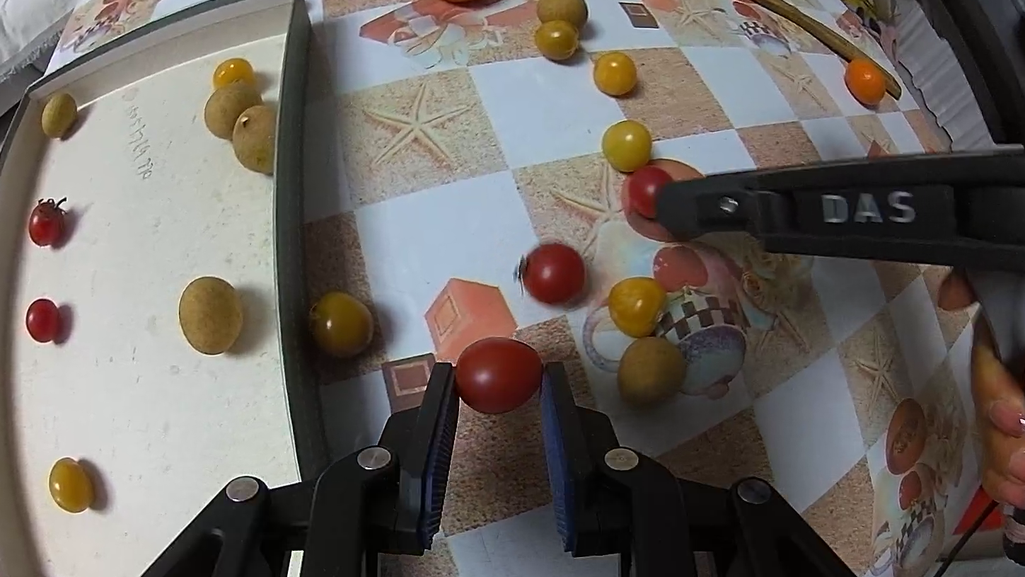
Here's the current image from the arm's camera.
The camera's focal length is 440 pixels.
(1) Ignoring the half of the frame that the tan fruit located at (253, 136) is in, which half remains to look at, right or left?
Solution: right
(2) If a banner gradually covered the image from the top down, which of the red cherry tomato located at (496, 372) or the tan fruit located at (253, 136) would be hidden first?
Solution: the tan fruit
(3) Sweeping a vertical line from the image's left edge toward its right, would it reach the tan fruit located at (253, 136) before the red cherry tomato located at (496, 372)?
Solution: yes
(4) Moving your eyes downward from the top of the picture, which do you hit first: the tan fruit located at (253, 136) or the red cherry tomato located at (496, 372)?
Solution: the tan fruit
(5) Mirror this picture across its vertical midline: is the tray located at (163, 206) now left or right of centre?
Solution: right
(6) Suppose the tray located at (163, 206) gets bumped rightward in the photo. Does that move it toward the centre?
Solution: yes
